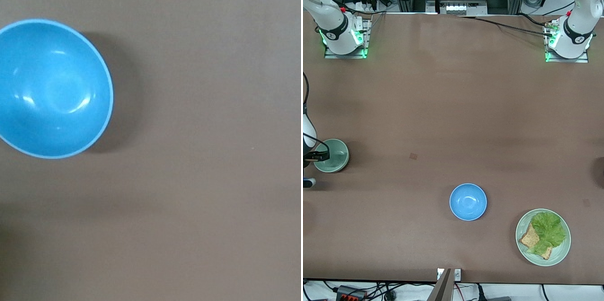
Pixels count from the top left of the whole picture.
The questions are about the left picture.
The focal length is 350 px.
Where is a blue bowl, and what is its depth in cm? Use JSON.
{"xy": [43, 88], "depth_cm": 38.9}
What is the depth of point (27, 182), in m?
0.432
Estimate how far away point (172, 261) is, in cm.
47.2
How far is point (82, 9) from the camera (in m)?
0.372
